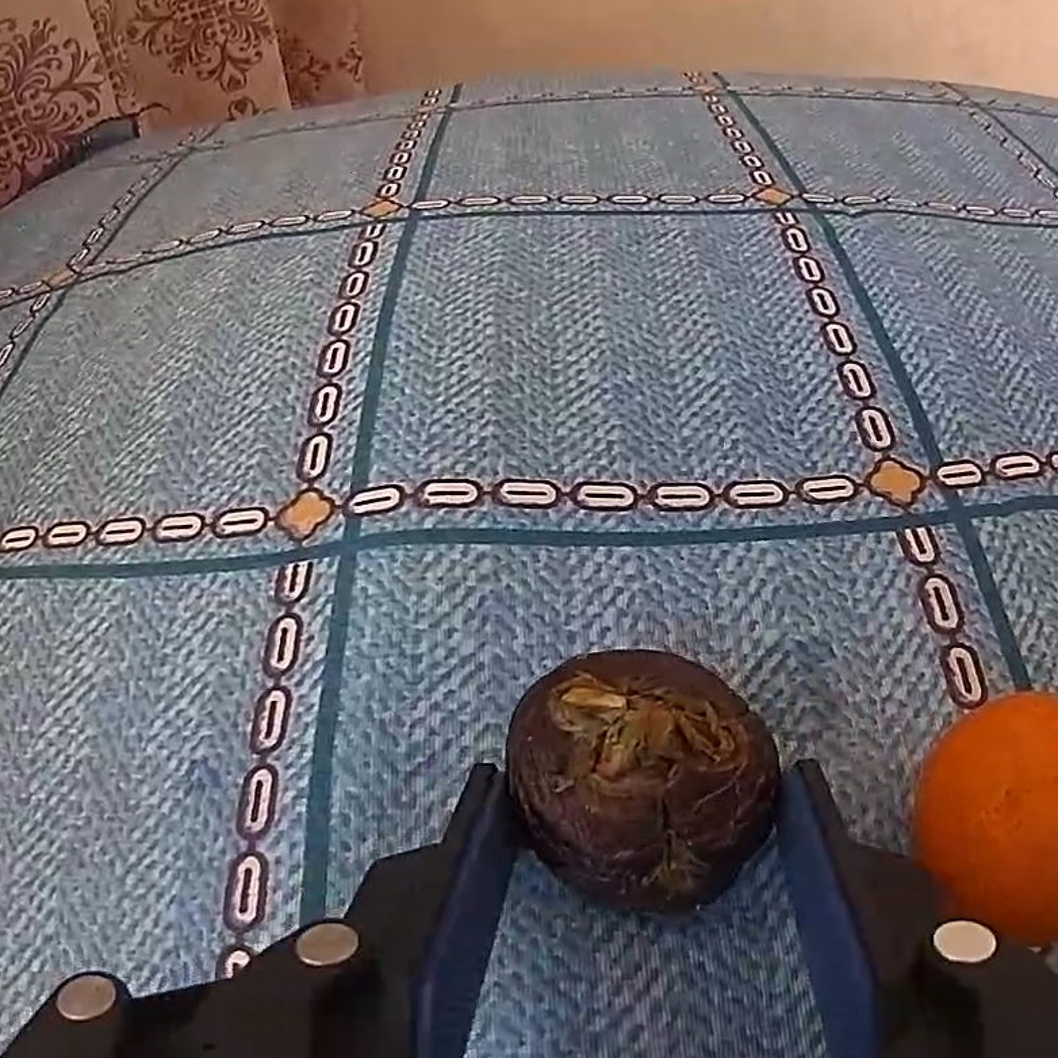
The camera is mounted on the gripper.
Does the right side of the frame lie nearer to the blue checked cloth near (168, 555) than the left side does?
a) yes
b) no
b)
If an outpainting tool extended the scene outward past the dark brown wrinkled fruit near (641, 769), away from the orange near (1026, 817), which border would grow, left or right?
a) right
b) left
b)
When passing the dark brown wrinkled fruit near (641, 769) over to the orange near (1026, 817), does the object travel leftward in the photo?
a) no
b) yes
a)
